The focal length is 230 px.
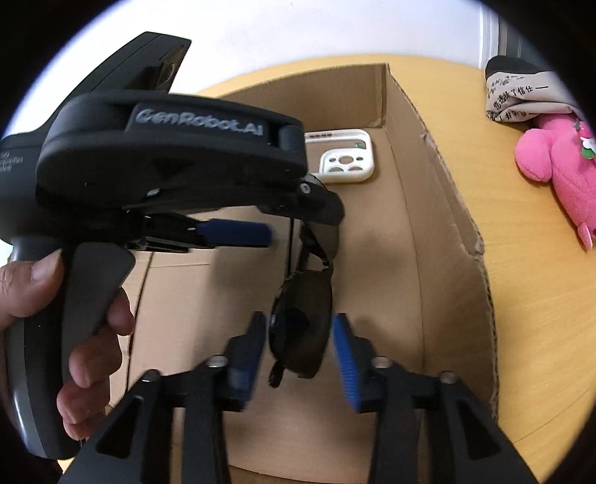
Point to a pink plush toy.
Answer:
(562, 175)

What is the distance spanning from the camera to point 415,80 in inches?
12.21

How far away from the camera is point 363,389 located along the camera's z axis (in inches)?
2.67

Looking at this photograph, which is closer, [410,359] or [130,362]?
[410,359]

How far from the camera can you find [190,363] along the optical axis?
163mm

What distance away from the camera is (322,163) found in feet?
0.699

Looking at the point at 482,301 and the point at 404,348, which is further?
the point at 404,348

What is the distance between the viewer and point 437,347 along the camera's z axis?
0.111m

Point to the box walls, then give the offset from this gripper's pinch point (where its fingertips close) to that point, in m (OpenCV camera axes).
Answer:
(439, 209), offset (0.081, -0.065, -0.015)

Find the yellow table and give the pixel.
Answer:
(529,283)

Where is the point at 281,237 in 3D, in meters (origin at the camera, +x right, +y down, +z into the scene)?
(-0.015, -0.017, 0.196)

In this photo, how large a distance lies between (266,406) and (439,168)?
0.190 metres

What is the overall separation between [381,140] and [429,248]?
15.6 cm

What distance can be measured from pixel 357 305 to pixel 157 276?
20.2 centimetres

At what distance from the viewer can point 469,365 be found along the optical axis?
0.239 ft

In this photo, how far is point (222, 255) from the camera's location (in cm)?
20.3

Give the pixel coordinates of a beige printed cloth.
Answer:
(521, 93)

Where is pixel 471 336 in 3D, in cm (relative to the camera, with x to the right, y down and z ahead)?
(7.8, 3.5, 7.7)

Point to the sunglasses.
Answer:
[303, 320]

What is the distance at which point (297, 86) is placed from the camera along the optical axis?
7.90 inches
